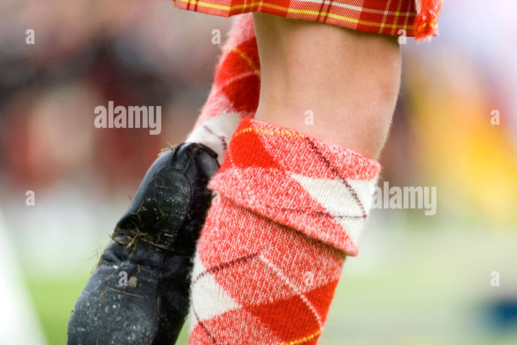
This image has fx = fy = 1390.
* **depth reading for the point at x=307, y=319 (m):** 1.057
* **the folded sock cuff at x=298, y=182 distance to camera (m):** 1.027
* **the point at x=297, y=260 / the red argyle kilt hose at x=265, y=290 distance (m):** 0.033
